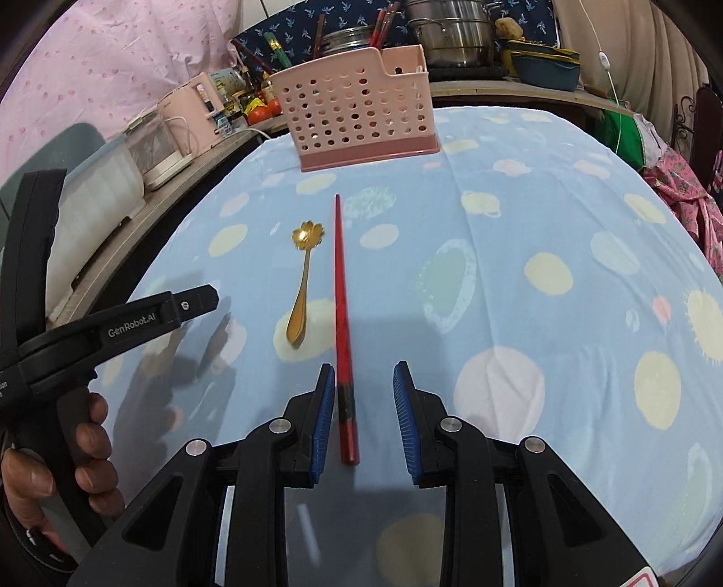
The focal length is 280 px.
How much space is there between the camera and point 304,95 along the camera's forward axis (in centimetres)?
26.6

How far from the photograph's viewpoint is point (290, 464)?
66 mm

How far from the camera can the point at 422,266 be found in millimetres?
180

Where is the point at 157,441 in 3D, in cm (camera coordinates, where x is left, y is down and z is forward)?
(14.4, 9.7, 13.9)

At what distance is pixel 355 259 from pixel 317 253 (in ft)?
0.117

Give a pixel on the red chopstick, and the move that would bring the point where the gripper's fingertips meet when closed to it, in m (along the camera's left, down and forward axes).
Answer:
[344,325], offset (0.012, -0.024, 0.032)

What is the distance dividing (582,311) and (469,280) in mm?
75

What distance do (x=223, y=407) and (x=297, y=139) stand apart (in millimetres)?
322

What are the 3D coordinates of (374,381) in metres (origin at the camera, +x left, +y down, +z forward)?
(-0.005, 0.039, 0.137)

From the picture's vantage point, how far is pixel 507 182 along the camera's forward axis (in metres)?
0.219

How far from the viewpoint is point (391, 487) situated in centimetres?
10.1

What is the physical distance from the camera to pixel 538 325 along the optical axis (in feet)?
0.430

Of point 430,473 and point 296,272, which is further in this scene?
point 296,272

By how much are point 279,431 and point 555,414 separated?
0.387 ft

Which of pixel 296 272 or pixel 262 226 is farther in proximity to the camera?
pixel 262 226

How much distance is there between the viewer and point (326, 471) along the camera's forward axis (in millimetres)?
112

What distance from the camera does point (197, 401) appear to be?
0.507ft

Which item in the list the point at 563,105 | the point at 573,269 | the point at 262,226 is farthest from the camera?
the point at 563,105
